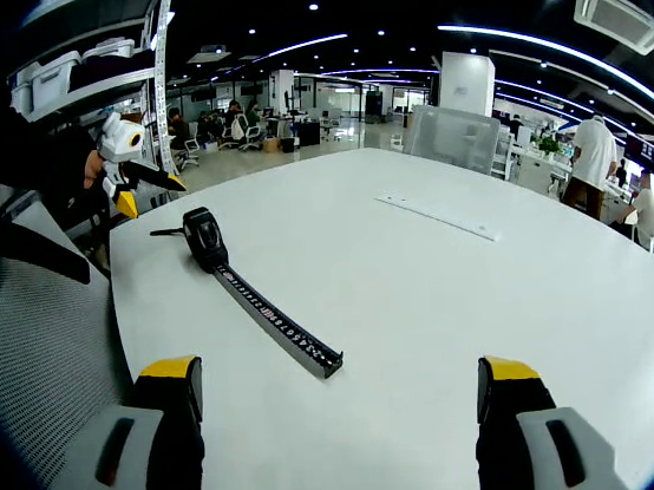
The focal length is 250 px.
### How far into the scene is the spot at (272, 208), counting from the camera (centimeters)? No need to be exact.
55 cm.

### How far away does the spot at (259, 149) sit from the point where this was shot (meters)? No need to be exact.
5.04 m.

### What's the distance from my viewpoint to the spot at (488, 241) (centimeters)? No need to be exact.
43 cm.

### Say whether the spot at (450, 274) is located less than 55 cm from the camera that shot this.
Yes.

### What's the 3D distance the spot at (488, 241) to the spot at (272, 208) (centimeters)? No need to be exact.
47 cm.

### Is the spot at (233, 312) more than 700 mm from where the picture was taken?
No.

